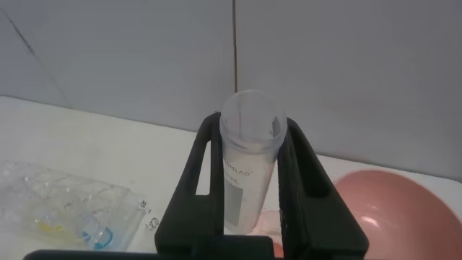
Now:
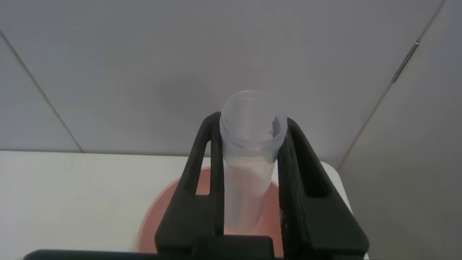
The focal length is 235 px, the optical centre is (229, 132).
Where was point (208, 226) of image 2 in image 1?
on the gripper
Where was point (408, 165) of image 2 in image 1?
out of view
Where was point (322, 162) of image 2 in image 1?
[455, 181]
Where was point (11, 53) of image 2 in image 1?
[234, 66]
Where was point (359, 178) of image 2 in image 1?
out of view
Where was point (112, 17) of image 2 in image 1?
[324, 49]
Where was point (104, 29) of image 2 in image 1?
[312, 56]
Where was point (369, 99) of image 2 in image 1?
out of view
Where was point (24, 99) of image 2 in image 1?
[221, 96]
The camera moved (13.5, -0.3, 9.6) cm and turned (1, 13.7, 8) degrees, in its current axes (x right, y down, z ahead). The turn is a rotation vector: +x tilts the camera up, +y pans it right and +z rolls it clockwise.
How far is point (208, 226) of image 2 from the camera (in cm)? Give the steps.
Match in image 1: it moves with the camera, so can't triangulate
Depth by eye ≈ 7.0 cm
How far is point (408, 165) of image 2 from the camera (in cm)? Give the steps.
Match in image 1: out of view, so can't triangulate
Depth by eye ≈ 28.9 cm
